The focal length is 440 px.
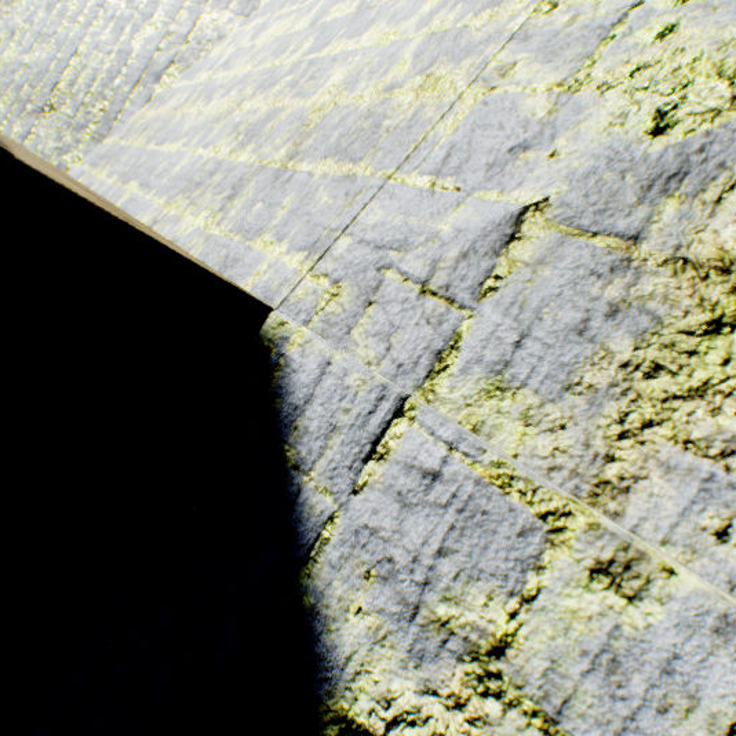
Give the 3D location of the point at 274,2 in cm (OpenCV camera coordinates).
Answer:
(-82, -322, 373)

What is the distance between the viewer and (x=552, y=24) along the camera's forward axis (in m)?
1.32

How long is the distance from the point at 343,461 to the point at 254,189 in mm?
1289

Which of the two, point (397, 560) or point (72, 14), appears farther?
point (72, 14)

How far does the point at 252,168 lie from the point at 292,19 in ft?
6.36

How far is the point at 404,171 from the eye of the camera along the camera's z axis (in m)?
1.30

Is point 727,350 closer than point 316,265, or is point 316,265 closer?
point 727,350

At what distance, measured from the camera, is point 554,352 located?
2.88 feet

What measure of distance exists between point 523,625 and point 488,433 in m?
0.33

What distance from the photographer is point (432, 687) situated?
82 centimetres

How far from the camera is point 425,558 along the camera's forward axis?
2.91ft

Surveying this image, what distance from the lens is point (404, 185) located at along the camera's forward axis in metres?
1.26

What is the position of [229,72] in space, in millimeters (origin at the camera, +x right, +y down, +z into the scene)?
(-1040, -2216, 3179)

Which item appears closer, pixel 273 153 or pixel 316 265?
pixel 316 265

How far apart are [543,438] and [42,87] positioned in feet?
24.3

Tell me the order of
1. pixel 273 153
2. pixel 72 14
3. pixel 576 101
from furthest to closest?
pixel 72 14 → pixel 273 153 → pixel 576 101

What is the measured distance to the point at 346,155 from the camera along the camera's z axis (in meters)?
1.53

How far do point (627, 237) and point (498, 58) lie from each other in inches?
34.6

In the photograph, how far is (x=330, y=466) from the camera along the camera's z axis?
3.41 ft

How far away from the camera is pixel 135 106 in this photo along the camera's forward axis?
14.5ft

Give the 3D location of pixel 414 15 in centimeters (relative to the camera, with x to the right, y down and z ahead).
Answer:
(20, -155, 190)

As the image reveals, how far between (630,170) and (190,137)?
108 inches

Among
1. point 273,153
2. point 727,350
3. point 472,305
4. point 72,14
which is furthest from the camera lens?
point 72,14
